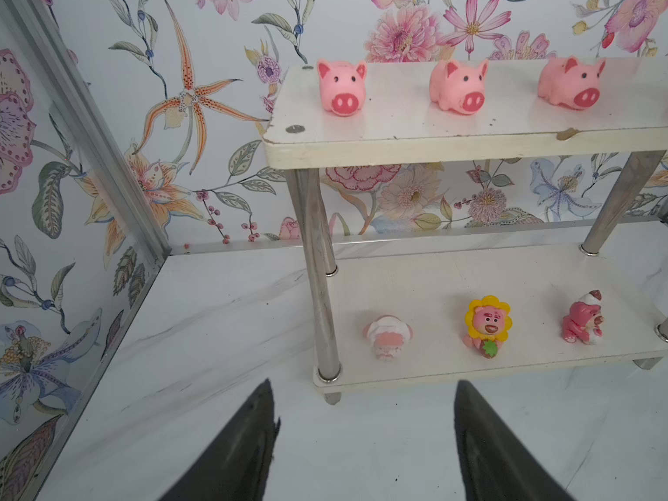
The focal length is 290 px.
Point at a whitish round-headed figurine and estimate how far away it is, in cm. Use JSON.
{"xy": [388, 334], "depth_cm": 33.8}
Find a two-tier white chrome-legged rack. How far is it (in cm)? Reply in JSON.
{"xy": [420, 287], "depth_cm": 45.7}
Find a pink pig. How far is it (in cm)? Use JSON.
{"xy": [341, 77], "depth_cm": 18.7}
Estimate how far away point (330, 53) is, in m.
0.466
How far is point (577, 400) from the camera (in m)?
0.399
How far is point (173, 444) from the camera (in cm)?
35.9
